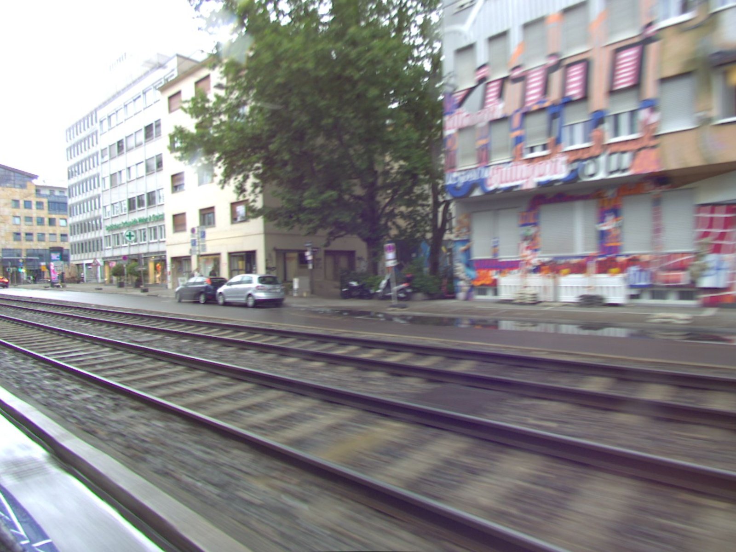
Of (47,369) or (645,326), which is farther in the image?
(645,326)

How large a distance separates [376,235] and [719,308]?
17.2 metres

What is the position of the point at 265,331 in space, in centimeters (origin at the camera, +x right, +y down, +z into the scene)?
(-280, 147, 1252)

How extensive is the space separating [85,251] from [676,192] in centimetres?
8671

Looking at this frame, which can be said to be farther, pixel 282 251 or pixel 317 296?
pixel 282 251

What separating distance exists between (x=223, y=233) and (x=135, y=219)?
19.3 meters

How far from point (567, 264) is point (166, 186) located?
33.3 m

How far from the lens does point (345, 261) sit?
120ft

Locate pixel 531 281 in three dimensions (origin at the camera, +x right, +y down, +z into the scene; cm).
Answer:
(630, 21, 1773)

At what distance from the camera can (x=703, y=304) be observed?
582 inches

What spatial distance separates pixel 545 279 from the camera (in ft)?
55.4

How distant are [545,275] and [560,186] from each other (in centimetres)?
317

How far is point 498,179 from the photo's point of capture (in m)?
18.0

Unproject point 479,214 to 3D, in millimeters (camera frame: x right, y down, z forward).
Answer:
(4852, -2596, 19928)

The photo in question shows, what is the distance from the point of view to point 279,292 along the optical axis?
21.8 metres

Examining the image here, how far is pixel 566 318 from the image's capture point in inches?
551

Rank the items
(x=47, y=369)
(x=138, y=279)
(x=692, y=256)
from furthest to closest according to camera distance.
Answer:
(x=138, y=279)
(x=692, y=256)
(x=47, y=369)

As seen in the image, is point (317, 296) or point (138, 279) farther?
point (138, 279)

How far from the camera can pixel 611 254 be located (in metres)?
16.4

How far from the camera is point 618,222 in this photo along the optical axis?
16248 millimetres

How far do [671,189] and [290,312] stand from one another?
1562 cm

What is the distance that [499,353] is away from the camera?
800cm

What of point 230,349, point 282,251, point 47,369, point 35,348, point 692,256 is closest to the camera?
point 47,369
